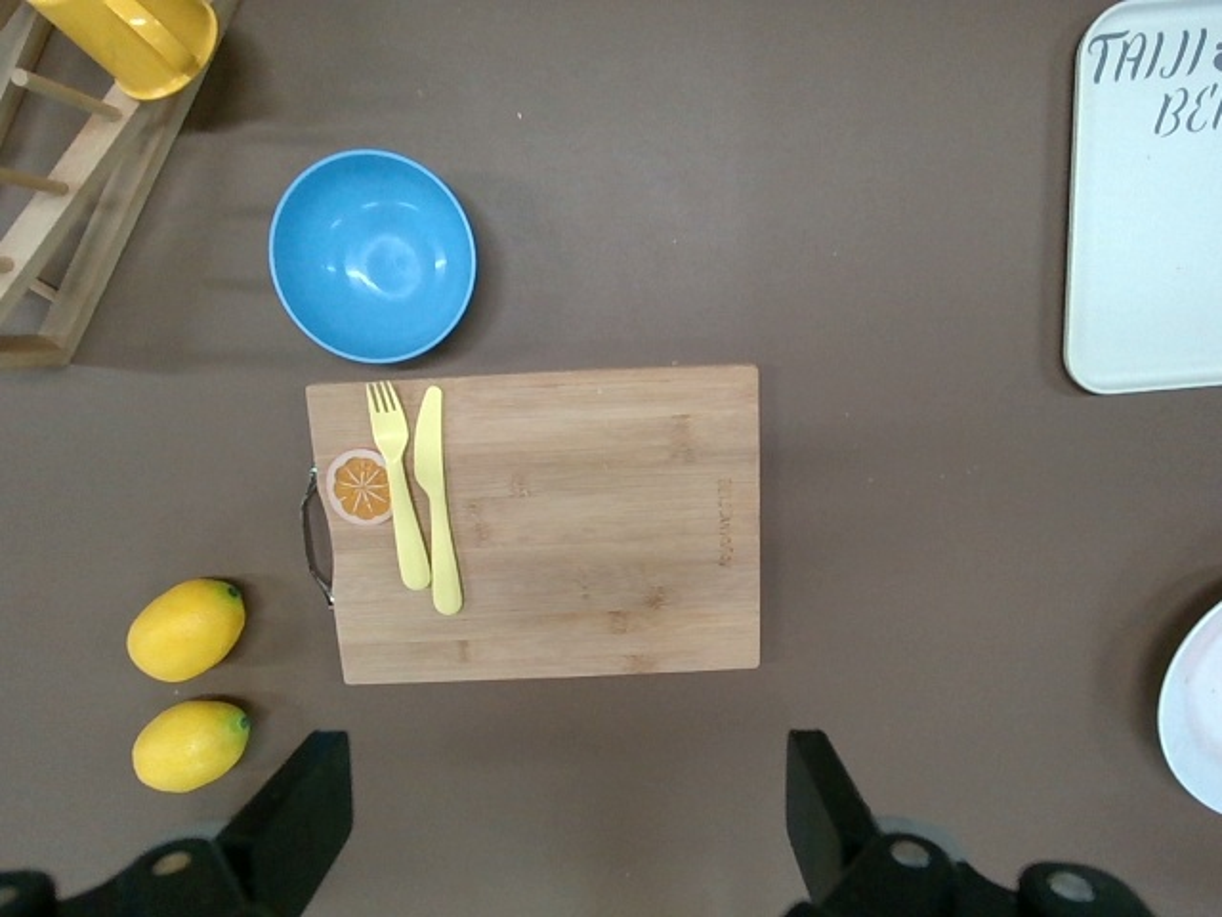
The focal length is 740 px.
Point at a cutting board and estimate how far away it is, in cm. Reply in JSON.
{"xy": [548, 522], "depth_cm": 55.5}
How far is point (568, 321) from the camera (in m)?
0.538
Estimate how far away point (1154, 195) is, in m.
0.522
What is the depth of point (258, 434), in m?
0.553
